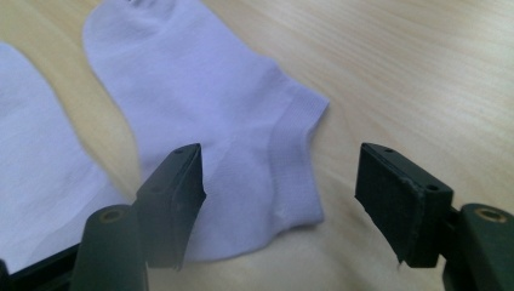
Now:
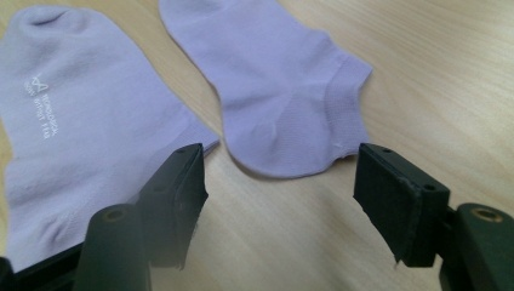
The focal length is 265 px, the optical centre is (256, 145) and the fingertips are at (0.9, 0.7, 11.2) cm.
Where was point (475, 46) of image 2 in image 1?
[448, 67]
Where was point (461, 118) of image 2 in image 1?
[432, 158]
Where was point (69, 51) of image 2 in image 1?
out of view
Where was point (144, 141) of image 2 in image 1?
[38, 218]
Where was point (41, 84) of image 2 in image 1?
out of view
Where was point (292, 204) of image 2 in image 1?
out of view
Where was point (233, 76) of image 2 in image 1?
[159, 122]
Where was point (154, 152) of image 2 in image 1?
[46, 235]
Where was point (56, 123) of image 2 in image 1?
out of view
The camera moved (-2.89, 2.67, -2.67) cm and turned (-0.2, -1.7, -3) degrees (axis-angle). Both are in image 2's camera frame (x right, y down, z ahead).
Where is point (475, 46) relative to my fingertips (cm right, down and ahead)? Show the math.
In image 1: (448, 67)
Lens distortion: small
With the camera's turn undone = (448, 67) rotated by (0.2, 1.7, 3) degrees = (464, 75)
Disparity in y = 75 − 46 = 29 px
Pixels from centre = 75 − 145 = -70 px
Depth = (focal length × move down − pixels from centre × move ahead) / disparity = (265 × 2.67 − (-70) × (-2.67)) / 29 = (707.55 − 186.9) / 29 = 520.65 / 29 = 18.0 cm
Right of the camera ≈ 15.1 cm
Down from the camera ≈ -6.8 cm
From the fingertips = (right, down, depth) − fingertips = (15.1, -6.8, 18.0) − (0.9, 0.7, 11.2) = (14.2, -7.5, 6.8) cm
If I closed now, would that point be between the fingertips? no
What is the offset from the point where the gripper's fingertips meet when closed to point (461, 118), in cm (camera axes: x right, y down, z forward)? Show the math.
In image 1: (432, 158)
Lens distortion: small
With the camera's turn undone = (432, 158) rotated by (0.2, 1.7, 3) degrees = (443, 167)
Disparity in y = 167 − 118 = 49 px
Pixels from centre = 167 − 145 = 22 px
Depth = (focal length × move down − pixels from centre × move ahead) / disparity = (265 × 2.67 − 22 × (-2.67)) / 49 = (707.55 − (-58.74)) / 49 = 766.29 / 49 = 15.6 cm
Right of the camera ≈ 12.2 cm
Down from the camera ≈ -1.6 cm
From the fingertips = (right, down, depth) − fingertips = (12.2, -1.6, 15.6) − (0.9, 0.7, 11.2) = (11.3, -2.3, 4.4) cm
If I closed now, would that point be between the fingertips? no
